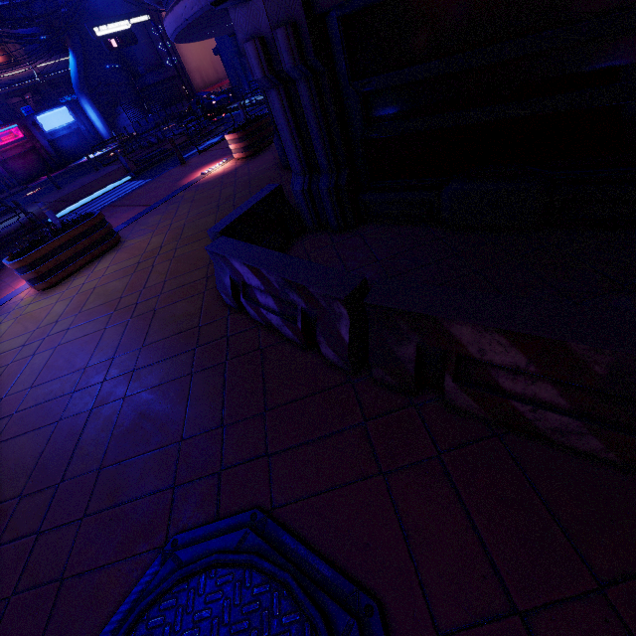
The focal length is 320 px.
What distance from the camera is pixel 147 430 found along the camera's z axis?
3.36 m

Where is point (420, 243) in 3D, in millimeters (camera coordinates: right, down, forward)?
(1407, -1013, 4352)

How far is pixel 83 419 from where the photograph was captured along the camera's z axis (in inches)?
149

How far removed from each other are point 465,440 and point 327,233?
3.93 m

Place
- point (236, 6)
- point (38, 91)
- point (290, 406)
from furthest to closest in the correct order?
1. point (38, 91)
2. point (236, 6)
3. point (290, 406)

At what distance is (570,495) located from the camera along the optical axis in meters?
1.96

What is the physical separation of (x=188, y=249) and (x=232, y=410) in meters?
4.54

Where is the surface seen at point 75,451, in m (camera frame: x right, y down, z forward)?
(-2.63, 1.45, 3.45)

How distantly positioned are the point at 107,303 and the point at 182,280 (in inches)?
60.8

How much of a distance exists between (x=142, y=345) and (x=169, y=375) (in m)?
0.99

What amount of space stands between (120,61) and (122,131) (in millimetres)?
7258

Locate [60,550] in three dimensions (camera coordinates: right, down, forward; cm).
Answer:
(-217, 196, 268)

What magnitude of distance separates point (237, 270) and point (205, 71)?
5111cm

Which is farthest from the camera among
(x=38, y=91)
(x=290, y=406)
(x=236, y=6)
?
(x=38, y=91)

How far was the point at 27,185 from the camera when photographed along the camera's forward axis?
31.2m

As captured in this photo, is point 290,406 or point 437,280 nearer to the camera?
point 290,406

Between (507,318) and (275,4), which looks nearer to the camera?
(507,318)

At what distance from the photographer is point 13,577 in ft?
8.61

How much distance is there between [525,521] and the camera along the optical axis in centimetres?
194

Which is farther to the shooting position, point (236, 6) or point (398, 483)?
point (236, 6)

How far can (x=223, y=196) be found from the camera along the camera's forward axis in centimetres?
866

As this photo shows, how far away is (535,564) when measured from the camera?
5.87 feet

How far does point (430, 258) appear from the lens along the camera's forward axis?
405 centimetres
